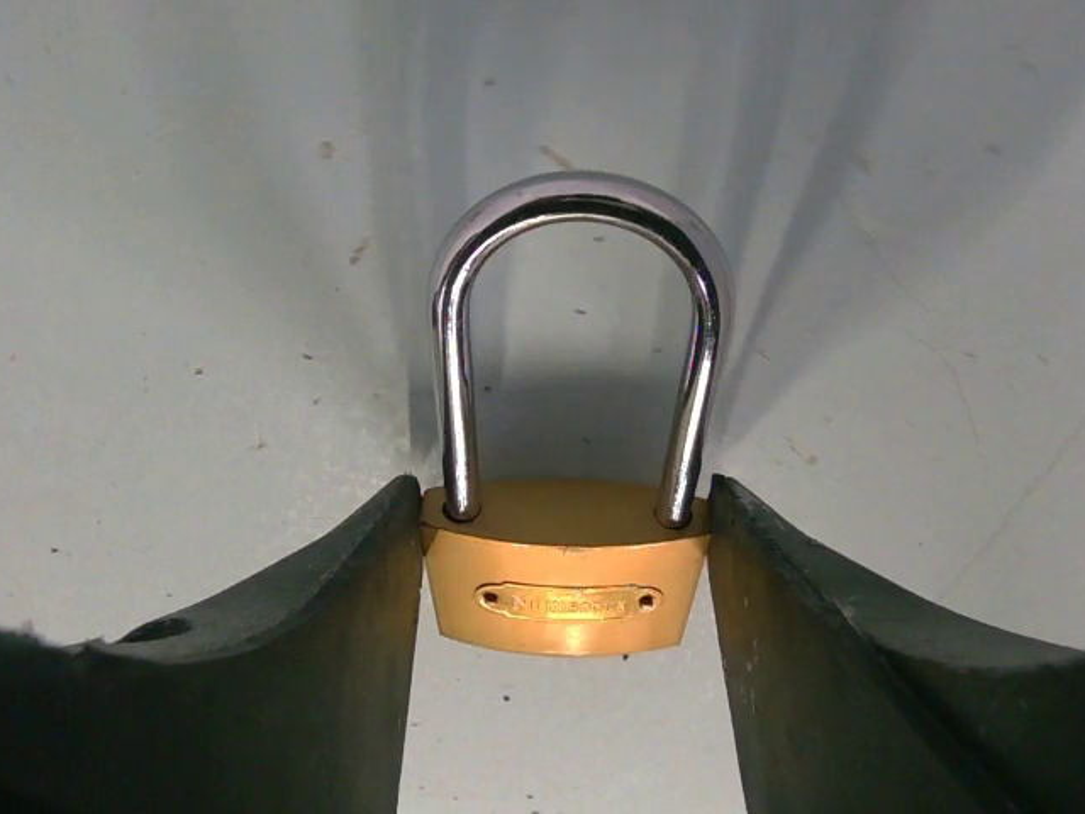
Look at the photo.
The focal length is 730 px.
the brass padlock at (563, 558) - width: 0.047 m.
true distance the silver shackle at (563, 195) to the brass padlock at (563, 558): 0.066 m.
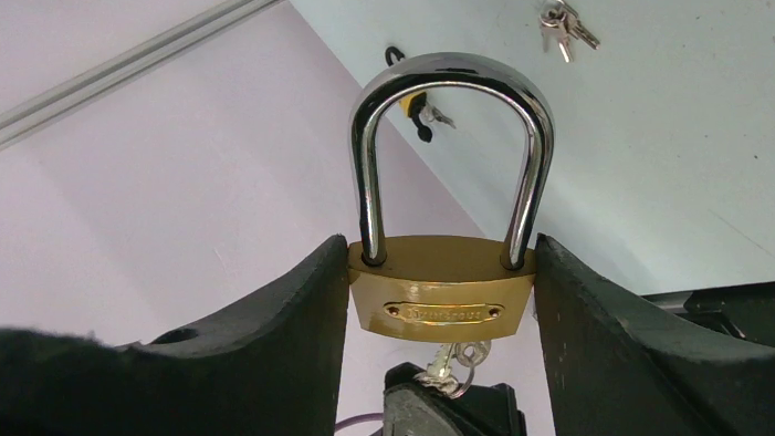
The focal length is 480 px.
true distance the silver shackle at (458, 70) to the brass padlock at (441, 286): 0.063 m.
